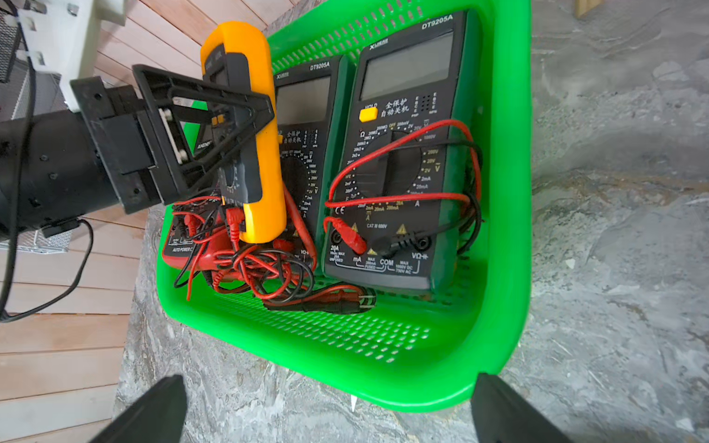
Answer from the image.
Point (631, 335) to the orange multimeter at (263, 183), how far in cm? Format: JSON
Answer: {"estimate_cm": 23.8}
What is the depth value of the orange multimeter at (263, 183) in cm? Format: JSON
Answer: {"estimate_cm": 20.9}
distance from camera to point (204, 386) in cm? Format: JSON
Answer: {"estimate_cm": 41.6}
